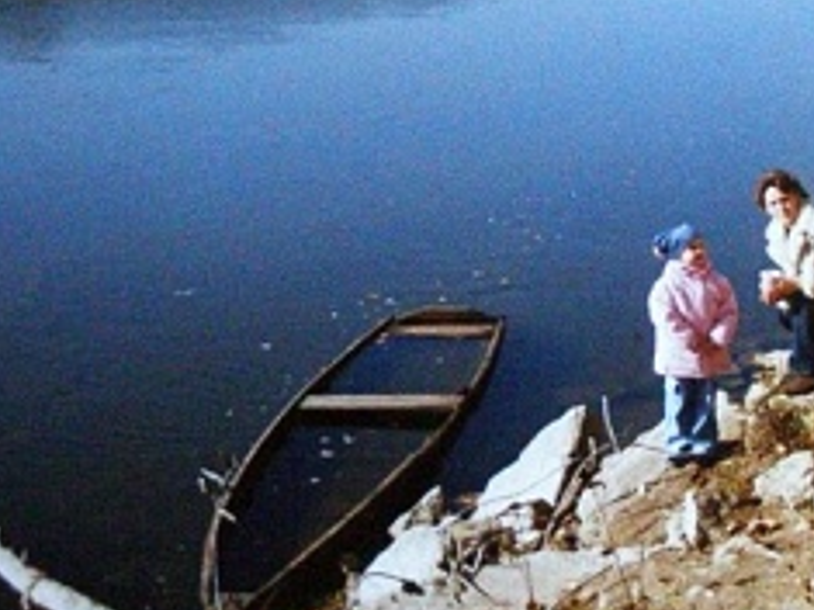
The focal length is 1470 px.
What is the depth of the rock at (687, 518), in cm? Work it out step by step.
Endpoints: (688, 490), (688, 548)
Physical span: about 29.2 cm
Span in the image = 548 - 490 = 58 px
Depth = focal length * physical span / span in the image = 1470 * 29.2 / 58 = 740.1 cm
